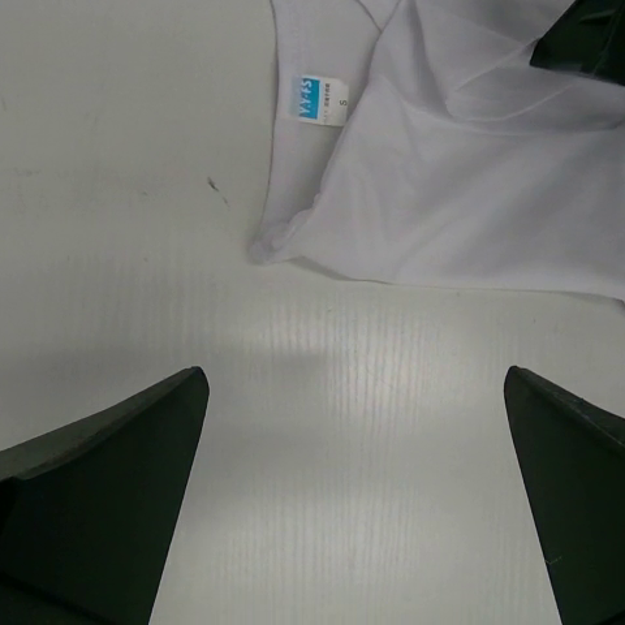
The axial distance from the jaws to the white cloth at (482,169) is 17.7 cm.
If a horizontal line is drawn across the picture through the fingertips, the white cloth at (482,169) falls above it.
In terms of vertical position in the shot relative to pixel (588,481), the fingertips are further up.
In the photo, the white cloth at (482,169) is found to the right of the gripper.
